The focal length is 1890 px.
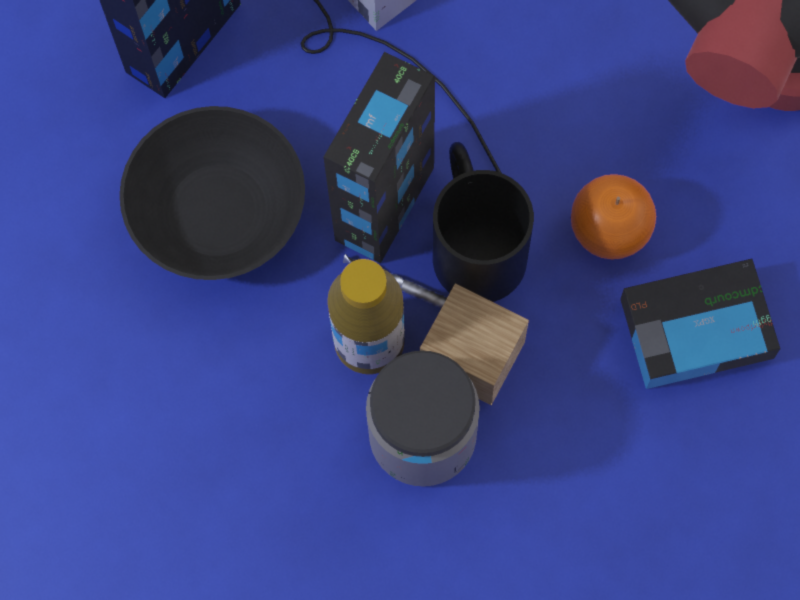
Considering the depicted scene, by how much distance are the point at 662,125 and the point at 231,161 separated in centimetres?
32.2

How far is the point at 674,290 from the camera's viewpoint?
4.409ft

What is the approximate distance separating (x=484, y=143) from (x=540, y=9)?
119 millimetres

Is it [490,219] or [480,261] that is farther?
[490,219]

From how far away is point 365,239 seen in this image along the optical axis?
4.418ft

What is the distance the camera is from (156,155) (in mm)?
1382

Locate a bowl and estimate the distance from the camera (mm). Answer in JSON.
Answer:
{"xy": [212, 193], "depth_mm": 1396}

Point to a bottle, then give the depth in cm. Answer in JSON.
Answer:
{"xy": [366, 316], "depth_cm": 125.0}

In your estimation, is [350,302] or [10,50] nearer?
[350,302]

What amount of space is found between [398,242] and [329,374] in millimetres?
112

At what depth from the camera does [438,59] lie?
1.430m

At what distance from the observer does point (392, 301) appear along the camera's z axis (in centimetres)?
125.8

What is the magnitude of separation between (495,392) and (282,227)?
19.6 centimetres

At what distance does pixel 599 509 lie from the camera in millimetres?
1325

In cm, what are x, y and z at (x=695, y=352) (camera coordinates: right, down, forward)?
(20.8, 3.7, 133.0)

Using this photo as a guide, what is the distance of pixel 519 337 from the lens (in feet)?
4.286

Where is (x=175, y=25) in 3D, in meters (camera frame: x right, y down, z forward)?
(-0.161, -0.197, 1.357)

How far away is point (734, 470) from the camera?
1332mm

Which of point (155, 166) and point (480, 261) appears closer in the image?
point (480, 261)
